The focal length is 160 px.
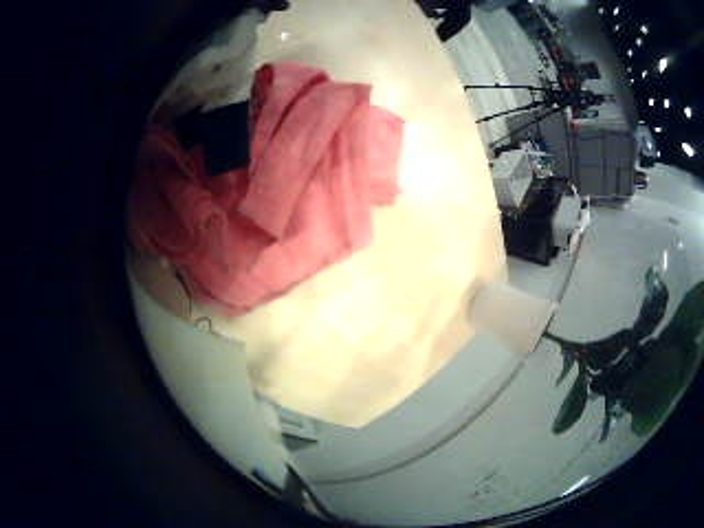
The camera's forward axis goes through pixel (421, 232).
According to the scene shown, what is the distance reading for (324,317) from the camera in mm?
229

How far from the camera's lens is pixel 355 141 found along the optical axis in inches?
6.54

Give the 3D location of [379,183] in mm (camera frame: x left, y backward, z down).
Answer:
(60, -224, -69)

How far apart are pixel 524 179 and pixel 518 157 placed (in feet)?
0.879

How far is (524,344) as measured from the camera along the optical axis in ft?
0.995

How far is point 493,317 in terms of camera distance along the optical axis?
38.9 centimetres

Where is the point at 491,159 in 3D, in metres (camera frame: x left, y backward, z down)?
(-0.718, -1.539, -0.753)

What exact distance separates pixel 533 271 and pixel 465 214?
109.8 centimetres

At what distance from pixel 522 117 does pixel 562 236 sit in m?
1.544

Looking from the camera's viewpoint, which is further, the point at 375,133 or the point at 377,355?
the point at 377,355

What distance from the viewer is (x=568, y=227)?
0.816 metres

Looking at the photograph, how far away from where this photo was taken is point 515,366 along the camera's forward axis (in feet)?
2.073

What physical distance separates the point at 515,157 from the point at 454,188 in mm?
1201

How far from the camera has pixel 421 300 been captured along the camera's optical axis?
0.340 meters

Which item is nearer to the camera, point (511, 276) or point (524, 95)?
point (511, 276)

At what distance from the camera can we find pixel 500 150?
149.3cm

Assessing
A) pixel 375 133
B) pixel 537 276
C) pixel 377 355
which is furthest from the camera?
pixel 537 276
